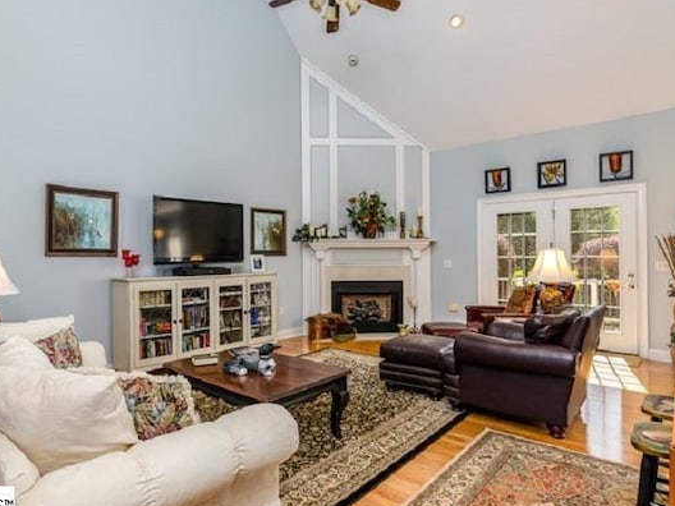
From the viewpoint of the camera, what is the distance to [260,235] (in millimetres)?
5879

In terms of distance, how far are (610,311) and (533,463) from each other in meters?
3.62

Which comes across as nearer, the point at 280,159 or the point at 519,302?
the point at 519,302

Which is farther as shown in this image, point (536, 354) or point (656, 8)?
point (656, 8)

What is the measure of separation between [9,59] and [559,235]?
20.4ft

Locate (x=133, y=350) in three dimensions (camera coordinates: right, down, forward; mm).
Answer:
(-2005, 959, 4138)

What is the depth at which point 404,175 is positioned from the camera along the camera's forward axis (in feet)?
21.7

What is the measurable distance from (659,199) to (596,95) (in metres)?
1.38

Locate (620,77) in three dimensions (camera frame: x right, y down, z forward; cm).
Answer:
(305, -190, 475)

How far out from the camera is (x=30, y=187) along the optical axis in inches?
146

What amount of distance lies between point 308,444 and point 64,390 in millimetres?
1828

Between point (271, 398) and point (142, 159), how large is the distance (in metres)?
3.32

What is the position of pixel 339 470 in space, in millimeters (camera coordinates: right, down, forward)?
(8, 1228, 2432)

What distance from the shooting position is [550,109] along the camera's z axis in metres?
5.41

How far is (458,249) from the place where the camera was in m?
6.48

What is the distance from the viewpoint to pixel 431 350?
142 inches

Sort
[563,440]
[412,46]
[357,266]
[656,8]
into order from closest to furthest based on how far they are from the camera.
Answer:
[563,440] → [656,8] → [412,46] → [357,266]

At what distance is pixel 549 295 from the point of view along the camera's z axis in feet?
15.1

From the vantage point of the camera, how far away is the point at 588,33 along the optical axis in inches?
174

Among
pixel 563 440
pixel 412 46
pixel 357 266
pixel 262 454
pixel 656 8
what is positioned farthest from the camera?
pixel 357 266

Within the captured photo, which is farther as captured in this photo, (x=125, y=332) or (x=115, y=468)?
(x=125, y=332)

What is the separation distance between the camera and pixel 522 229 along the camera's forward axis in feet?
19.7

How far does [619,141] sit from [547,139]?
794 mm
